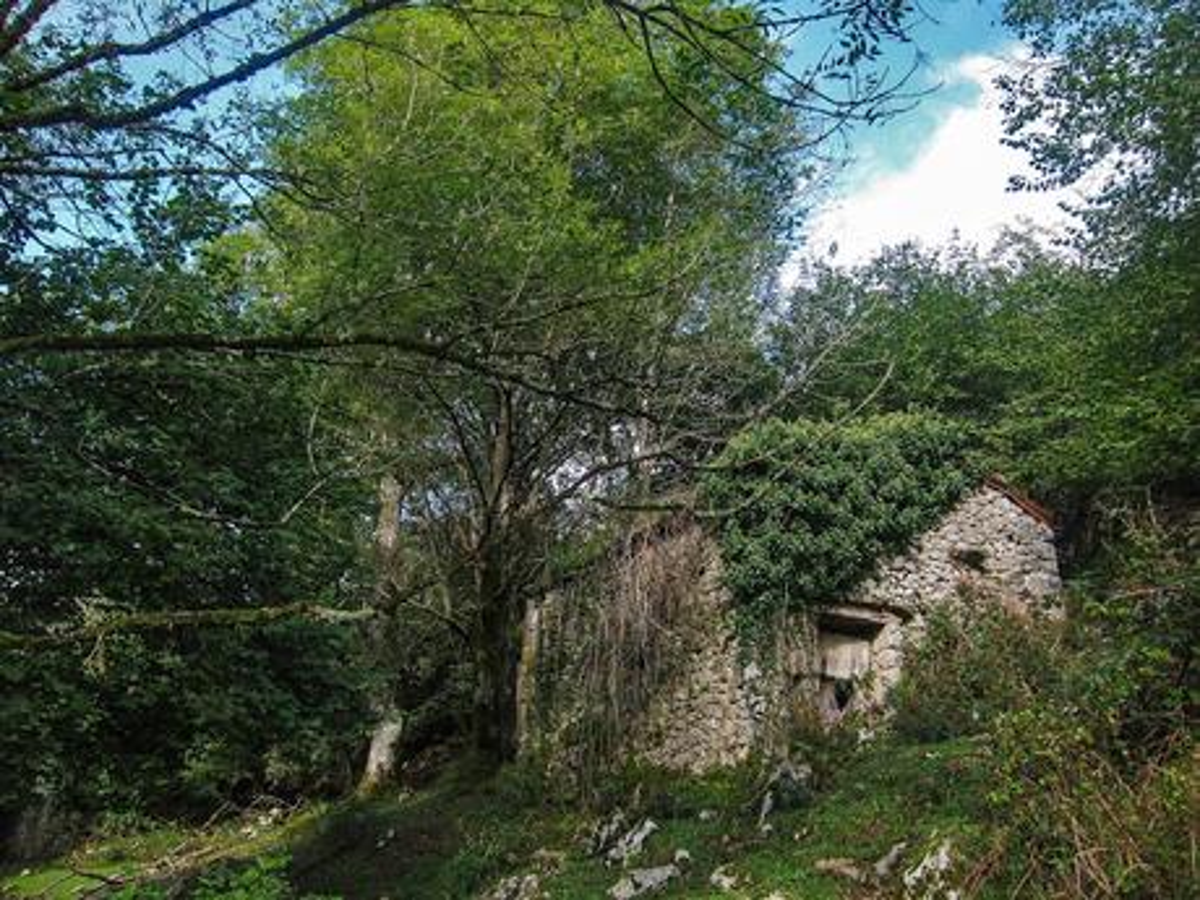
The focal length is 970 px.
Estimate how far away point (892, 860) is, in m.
7.238
